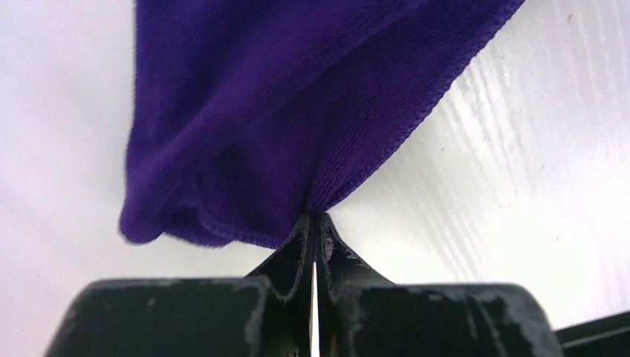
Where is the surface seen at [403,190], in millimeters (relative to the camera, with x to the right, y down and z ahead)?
(39, 5, 151)

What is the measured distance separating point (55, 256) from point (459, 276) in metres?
0.23

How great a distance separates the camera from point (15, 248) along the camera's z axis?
186mm

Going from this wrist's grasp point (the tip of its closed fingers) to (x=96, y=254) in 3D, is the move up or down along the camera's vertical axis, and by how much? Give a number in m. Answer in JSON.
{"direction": "down", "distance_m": 0.025}

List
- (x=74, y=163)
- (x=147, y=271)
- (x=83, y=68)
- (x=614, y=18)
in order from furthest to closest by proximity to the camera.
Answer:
(x=147, y=271)
(x=74, y=163)
(x=83, y=68)
(x=614, y=18)

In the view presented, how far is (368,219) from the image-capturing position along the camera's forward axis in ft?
0.52

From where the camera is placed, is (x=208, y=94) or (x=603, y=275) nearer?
(x=208, y=94)

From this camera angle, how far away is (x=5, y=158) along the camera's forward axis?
6.26 inches

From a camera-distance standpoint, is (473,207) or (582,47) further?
(473,207)

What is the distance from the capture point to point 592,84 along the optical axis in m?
0.12

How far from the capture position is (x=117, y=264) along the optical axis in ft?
0.61

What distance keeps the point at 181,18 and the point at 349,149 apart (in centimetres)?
8.1

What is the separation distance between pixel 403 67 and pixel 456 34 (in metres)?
0.02

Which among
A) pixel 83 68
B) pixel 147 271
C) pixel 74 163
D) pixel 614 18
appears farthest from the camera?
pixel 147 271

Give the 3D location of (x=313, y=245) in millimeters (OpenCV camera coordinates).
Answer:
(-2, 21, 103)

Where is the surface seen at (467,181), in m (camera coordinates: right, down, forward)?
(0.067, 0.001, 0.146)

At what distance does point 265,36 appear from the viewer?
0.12 metres

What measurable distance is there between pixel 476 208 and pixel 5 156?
0.763 feet

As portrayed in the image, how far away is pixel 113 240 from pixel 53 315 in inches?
3.54

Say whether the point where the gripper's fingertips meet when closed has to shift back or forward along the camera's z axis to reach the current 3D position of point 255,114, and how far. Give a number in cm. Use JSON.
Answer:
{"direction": "back", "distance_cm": 2.4}

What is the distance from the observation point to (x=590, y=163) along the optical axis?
13.8cm

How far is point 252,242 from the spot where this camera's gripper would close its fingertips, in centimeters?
3.3

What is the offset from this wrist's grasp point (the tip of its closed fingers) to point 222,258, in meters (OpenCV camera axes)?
(-0.052, 0.025, 0.028)

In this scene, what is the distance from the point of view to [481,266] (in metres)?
0.17

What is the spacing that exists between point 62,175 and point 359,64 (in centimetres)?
15.7

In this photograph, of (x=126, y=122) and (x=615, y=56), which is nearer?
(x=615, y=56)

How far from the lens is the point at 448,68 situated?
0.12 metres
